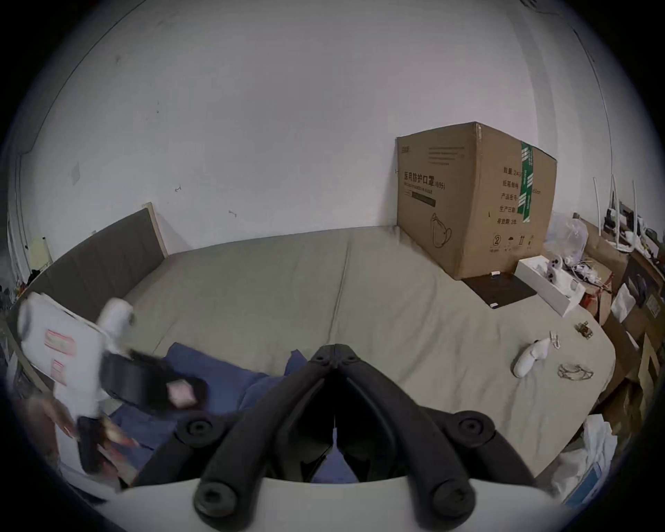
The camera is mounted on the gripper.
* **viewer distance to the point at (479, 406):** 9in
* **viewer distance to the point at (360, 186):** 39in
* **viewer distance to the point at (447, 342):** 15in
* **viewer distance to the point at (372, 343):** 16in
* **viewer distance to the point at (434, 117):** 32in
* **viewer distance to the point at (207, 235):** 41in
